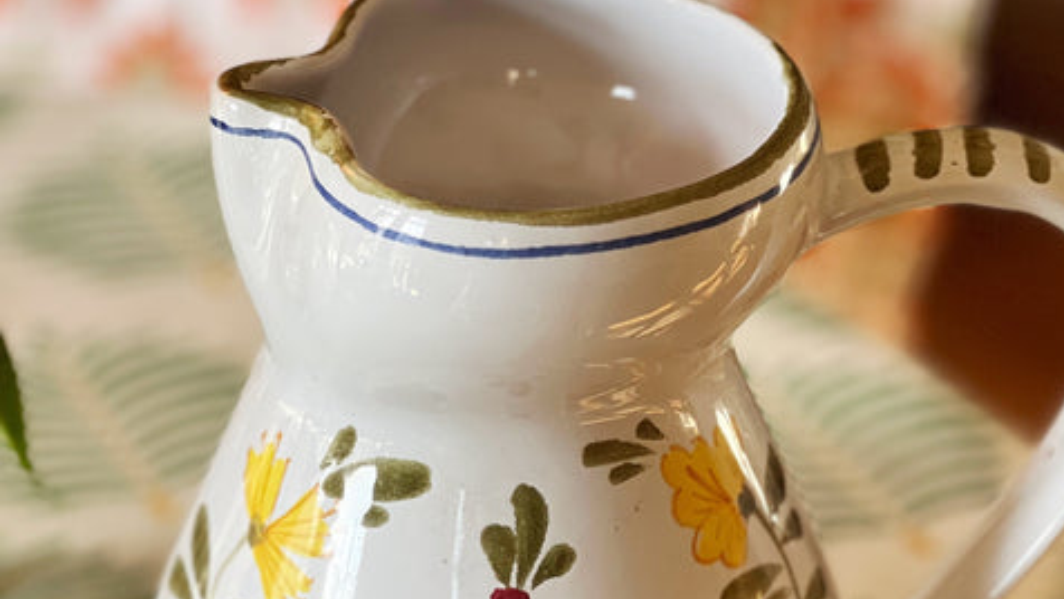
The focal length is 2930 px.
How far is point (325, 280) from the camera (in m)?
0.493
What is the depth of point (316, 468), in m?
0.515
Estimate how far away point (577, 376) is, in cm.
49.6
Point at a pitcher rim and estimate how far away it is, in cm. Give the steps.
Location: (582, 213)
Opposite edges: (215, 83), (814, 132)
Size in the image = sqrt((814 - 215)**2 + (132 - 83)**2) = 601 px
Physical size ~ 10.2 cm
Distance = focal length * physical size / size in the image = 2930 * 10.2 / 601 = 49.7 cm
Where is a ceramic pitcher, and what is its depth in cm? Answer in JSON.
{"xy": [542, 539], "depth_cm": 50.6}
